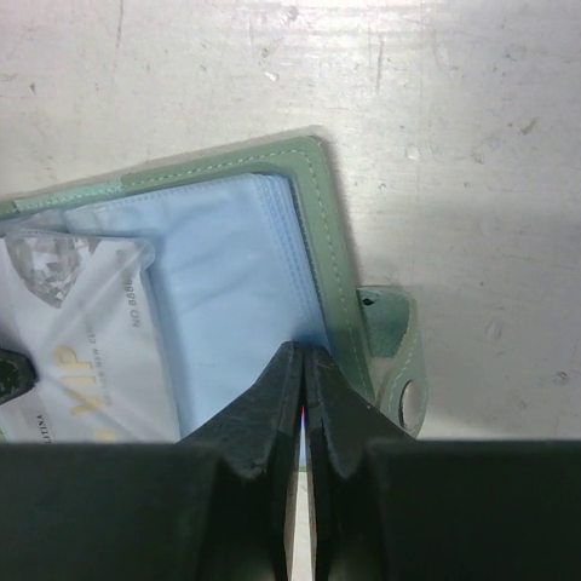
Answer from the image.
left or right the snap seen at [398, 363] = right
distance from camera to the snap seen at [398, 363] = 14.5 centimetres
